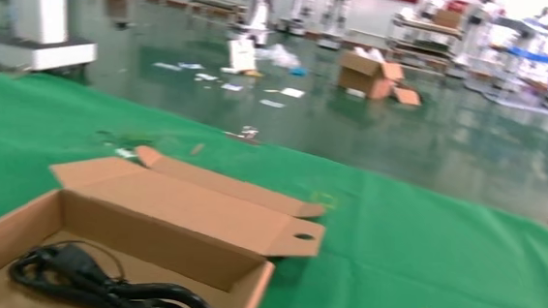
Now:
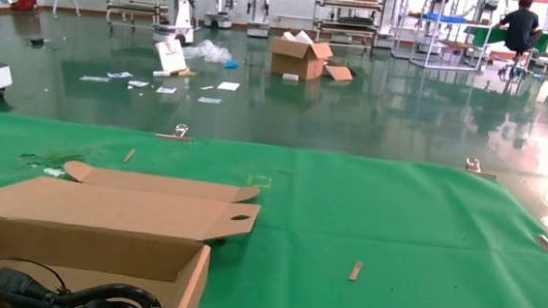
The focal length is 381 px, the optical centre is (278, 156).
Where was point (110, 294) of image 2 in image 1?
[167, 295]
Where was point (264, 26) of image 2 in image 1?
[336, 38]
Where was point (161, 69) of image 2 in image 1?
[230, 66]
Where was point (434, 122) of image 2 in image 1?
[499, 163]
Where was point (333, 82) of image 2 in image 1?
[398, 105]
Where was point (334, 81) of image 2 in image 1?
[399, 104]
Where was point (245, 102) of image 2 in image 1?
[306, 110]
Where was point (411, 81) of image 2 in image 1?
[480, 116]
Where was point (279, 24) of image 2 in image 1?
[351, 38]
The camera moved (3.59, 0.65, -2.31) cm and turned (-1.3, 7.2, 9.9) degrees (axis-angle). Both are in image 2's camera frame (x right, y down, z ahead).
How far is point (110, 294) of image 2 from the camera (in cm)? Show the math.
Same point in image 1: (167, 295)
Lens distortion: small
Without the rotation = (167, 295) rotated by (1.3, -7.2, -9.9) degrees = (141, 313)
Parallax in x = 141 - 110 = 31 px
Pixels from centre = 141 - 278 = -137 px
Depth = (focal length · move right - pixels from centre · move ahead) / parallax = (381 · 3.59 - (-137) · (-2.31)) / 31 = (1367.79 - 316.47) / 31 = 1051.32 / 31 = 33.9 cm
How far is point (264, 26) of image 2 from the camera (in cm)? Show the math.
Same point in image 1: (336, 38)
Lens distortion: small
Without the rotation = (336, 38) rotated by (1.3, -7.2, -9.9) degrees = (266, 25)
Parallax in x = 266 - 264 = 2 px, too small to triangulate
Depth by eye ≈ 570.9 cm
